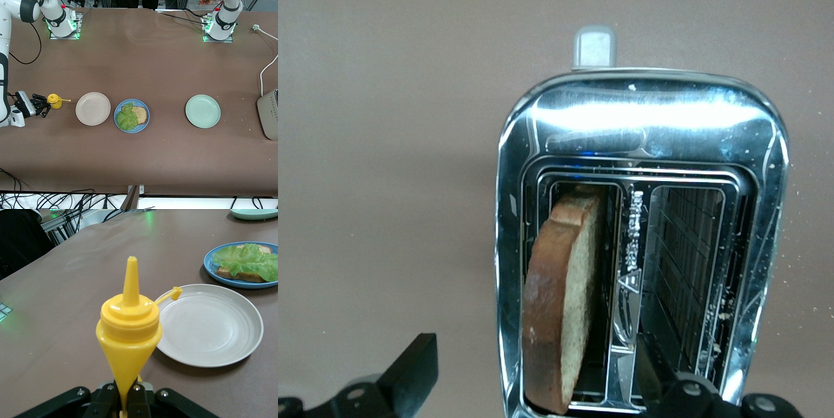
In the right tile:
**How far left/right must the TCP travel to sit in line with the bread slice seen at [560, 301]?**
right by 0.011 m

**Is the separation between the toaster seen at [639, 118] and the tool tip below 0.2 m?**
yes

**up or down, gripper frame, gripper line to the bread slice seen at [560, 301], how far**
up by 0.026 m

